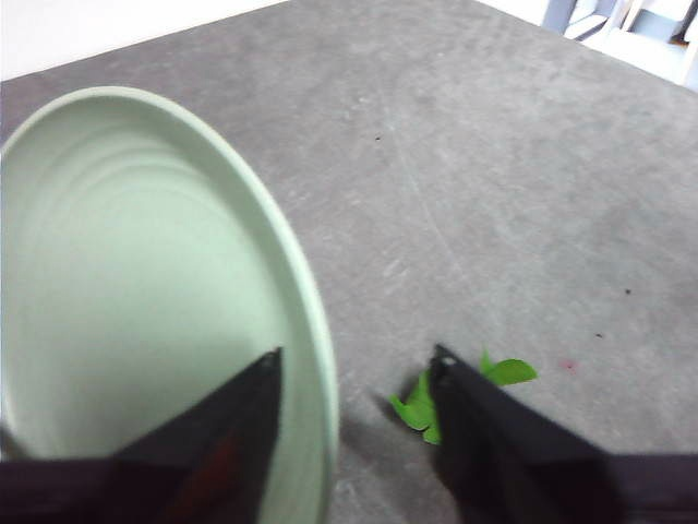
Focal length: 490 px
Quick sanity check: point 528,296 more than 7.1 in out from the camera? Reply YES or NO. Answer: YES
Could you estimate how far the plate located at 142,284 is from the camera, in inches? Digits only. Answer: 6.9
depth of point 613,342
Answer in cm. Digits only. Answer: 33.0
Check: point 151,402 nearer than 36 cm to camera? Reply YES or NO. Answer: YES
